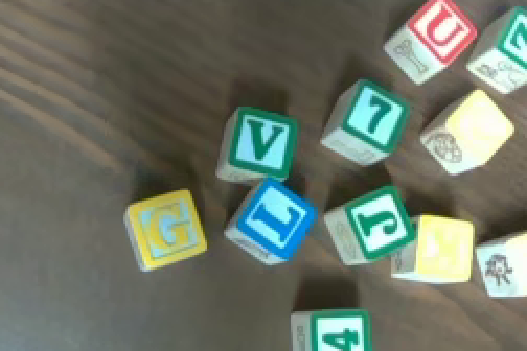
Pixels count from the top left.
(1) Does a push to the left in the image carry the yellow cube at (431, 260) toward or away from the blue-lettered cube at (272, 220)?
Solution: Toward.
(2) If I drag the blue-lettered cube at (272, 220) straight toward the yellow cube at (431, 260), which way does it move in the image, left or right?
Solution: Right.
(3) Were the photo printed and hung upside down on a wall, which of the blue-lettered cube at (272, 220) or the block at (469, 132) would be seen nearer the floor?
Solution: The block.
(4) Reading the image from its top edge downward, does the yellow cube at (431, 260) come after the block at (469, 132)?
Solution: Yes.
